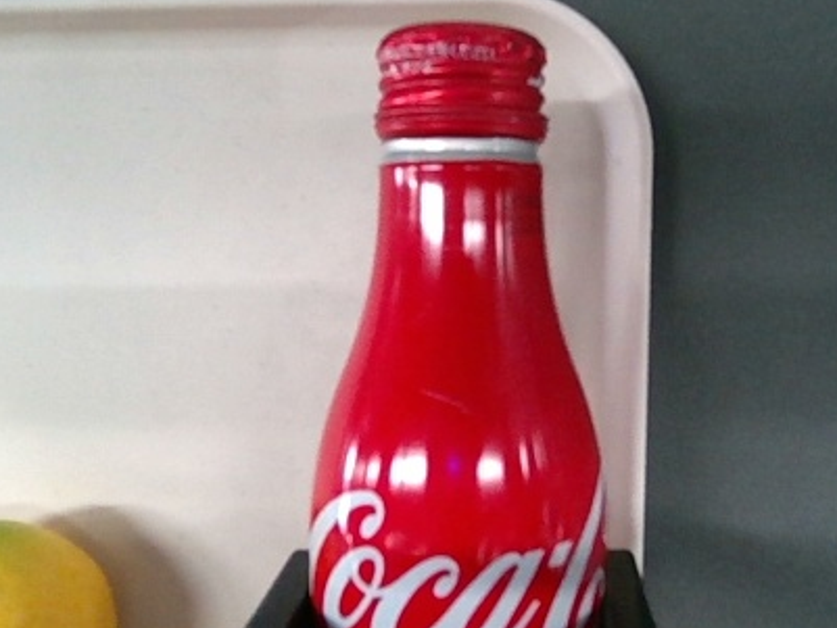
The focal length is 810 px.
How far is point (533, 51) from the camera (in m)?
0.126
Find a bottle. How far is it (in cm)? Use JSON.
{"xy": [458, 501], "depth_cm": 11.7}
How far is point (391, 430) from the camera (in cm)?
12.1
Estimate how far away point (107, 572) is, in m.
0.197
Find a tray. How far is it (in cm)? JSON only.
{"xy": [101, 203], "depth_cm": 18.9}
